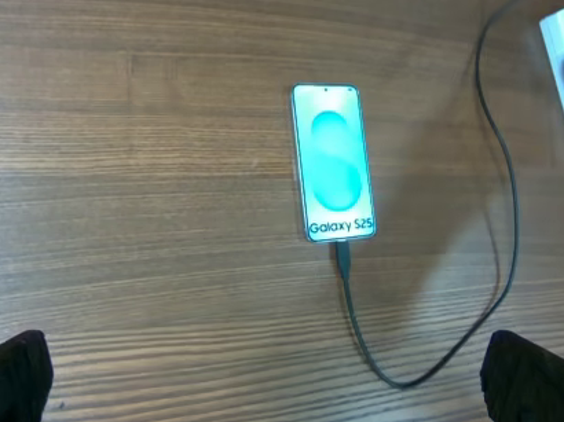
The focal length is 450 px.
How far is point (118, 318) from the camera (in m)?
0.34
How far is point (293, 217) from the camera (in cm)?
40.1
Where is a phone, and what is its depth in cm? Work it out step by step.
Position in the image: (326, 105)
Opposite edges: (324, 84), (341, 240)
Size in the image = √((341 − 324)² + (240 − 84)²) = 157 px
Physical size ≈ 14.6 cm
Distance = focal length × physical size ÷ size in the image = 450 × 14.6 ÷ 157 = 41.8 cm
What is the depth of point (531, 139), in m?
0.52
